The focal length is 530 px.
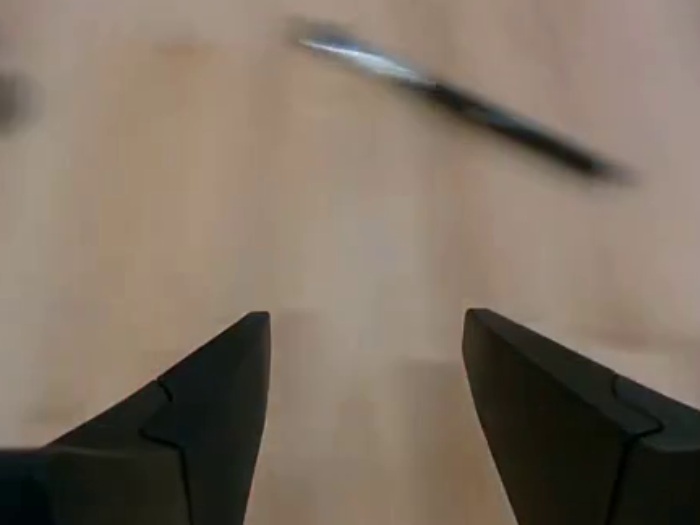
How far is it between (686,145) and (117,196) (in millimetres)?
211

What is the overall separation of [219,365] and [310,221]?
11.9 cm

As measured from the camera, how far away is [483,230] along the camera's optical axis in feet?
0.60

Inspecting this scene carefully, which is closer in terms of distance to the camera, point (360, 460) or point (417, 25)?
point (360, 460)

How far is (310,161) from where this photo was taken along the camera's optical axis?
201 mm

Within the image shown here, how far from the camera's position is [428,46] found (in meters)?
0.21

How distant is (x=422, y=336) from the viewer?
0.574 ft

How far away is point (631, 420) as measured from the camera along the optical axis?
0.06m

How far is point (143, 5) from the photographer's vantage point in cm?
23.9

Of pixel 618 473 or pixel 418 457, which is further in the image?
pixel 418 457

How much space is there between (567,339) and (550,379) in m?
0.10

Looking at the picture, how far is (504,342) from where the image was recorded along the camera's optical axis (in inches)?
3.49

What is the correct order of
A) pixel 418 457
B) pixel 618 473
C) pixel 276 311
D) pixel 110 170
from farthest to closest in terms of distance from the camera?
pixel 110 170 → pixel 276 311 → pixel 418 457 → pixel 618 473

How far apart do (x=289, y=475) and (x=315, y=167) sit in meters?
0.11

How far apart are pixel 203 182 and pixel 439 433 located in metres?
0.12

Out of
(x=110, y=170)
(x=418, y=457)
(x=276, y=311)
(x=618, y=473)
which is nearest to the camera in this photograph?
(x=618, y=473)

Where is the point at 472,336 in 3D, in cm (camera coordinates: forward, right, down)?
(10.3, 2.3, 1.4)

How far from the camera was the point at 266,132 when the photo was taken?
208 mm

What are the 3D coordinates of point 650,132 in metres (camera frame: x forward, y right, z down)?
(0.190, 0.107, -0.046)

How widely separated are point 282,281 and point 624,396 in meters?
0.13

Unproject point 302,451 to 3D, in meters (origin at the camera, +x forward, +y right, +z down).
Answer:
(0.167, -0.015, 0.059)

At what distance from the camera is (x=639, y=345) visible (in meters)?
0.17

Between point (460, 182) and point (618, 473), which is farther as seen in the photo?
point (460, 182)
